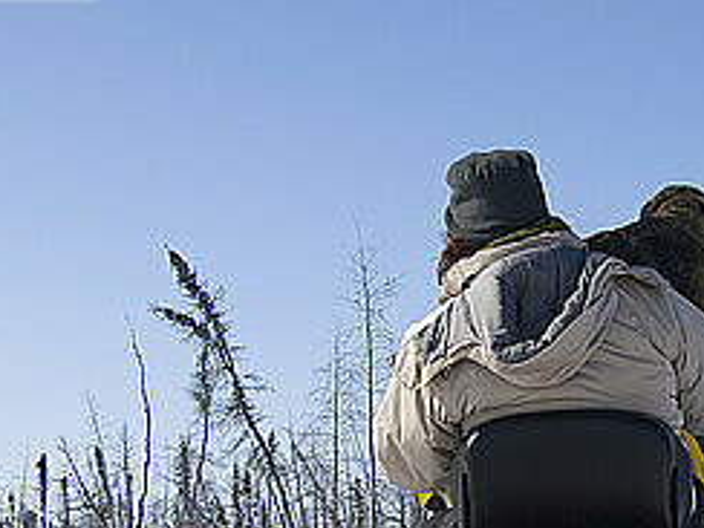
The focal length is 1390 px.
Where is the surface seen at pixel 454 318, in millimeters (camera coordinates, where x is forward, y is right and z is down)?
(3886, 287, 153)

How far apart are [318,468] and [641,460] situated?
2884 centimetres

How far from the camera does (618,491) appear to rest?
11.9 feet

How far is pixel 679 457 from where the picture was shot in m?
3.74

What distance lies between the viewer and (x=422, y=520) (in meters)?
4.50

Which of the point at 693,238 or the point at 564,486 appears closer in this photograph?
the point at 564,486

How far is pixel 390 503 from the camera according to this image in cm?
3102

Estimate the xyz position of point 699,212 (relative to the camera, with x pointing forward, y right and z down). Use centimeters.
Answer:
(457, 116, -18)

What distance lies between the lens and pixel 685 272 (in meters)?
4.47

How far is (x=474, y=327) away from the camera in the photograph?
381 centimetres

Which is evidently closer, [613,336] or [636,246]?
[613,336]

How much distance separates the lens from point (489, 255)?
408 centimetres

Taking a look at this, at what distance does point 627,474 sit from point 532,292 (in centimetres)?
58

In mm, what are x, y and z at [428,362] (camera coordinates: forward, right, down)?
(3893, 215, 275)

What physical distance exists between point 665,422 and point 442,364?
649mm

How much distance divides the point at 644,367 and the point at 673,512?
41 cm

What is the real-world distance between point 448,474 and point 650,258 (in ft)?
3.32

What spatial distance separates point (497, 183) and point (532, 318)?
68cm

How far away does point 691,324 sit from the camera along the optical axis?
13.1 ft

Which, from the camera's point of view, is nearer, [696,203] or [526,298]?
[526,298]

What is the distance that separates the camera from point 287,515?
16418 mm
